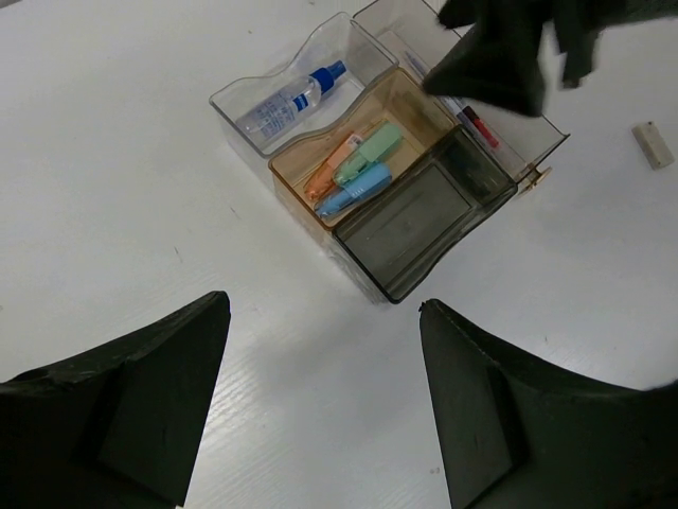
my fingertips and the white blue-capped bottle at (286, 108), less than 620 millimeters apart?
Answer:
Yes.
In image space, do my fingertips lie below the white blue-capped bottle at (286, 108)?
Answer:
Yes.
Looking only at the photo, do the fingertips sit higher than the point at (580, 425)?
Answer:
Yes.
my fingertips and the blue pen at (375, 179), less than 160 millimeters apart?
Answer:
No.
